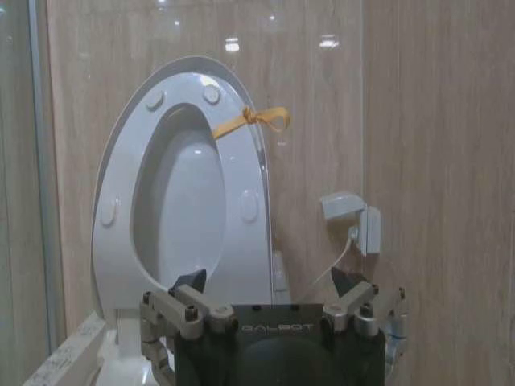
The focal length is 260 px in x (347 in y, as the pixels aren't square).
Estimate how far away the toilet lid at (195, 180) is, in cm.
56.8
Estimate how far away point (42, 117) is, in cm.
84.9
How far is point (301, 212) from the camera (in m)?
0.86
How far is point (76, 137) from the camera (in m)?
0.87
